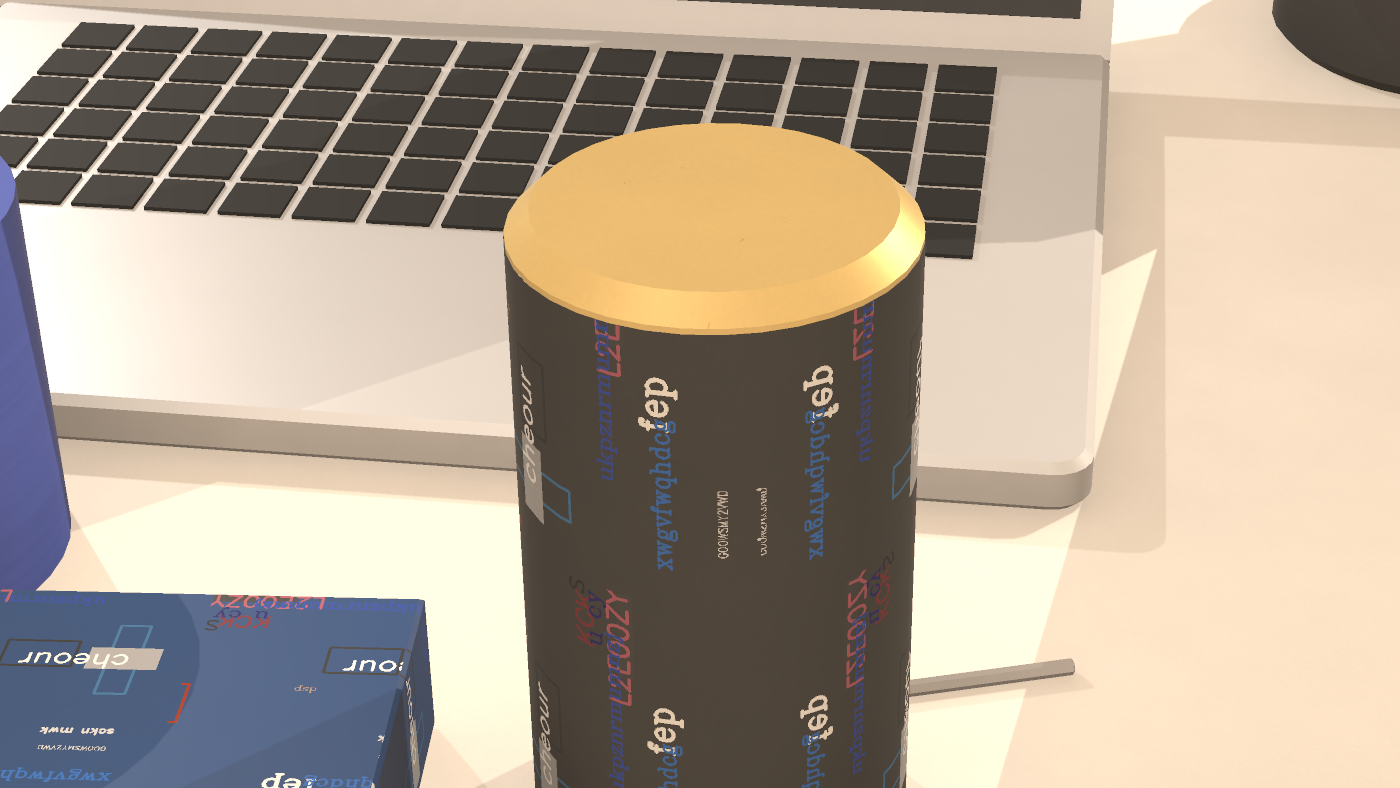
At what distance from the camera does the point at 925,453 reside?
1.795 ft

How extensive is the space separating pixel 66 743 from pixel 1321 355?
0.308 metres

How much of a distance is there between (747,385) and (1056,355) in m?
0.210

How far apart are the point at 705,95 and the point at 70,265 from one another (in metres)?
0.178

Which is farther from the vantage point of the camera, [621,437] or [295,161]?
[295,161]

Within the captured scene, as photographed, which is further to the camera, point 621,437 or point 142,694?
point 142,694

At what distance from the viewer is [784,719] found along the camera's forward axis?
41.8cm

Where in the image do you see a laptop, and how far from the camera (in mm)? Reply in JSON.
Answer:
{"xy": [397, 151], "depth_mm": 676}

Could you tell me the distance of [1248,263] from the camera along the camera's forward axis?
0.643 m

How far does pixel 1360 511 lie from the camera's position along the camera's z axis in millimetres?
548

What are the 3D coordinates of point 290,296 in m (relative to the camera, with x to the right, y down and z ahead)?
(-0.096, -0.023, 0.609)

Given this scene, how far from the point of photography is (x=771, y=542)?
1.311 feet

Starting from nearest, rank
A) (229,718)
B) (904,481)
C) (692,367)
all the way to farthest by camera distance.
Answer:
(692,367) → (904,481) → (229,718)

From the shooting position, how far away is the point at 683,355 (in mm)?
382

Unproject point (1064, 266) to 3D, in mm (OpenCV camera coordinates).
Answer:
(87, -30, 617)

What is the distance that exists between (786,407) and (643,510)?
1.12 inches

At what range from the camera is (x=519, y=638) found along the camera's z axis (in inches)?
20.20

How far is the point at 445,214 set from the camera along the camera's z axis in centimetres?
64.5
